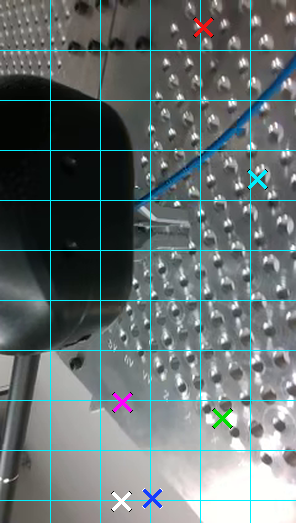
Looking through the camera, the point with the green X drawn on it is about 206 mm away.
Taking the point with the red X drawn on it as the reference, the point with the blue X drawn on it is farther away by 1045 mm.
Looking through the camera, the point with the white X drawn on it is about 1371 mm away.
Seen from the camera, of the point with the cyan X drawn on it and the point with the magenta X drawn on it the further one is the point with the magenta X drawn on it.
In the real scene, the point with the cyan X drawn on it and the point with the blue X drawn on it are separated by 1364 mm, point to point.
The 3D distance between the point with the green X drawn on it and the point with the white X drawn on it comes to 1422 mm.
